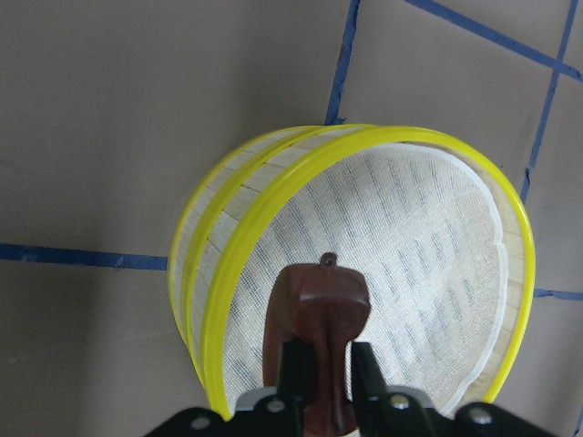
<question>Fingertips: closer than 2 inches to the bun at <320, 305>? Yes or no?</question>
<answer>yes</answer>
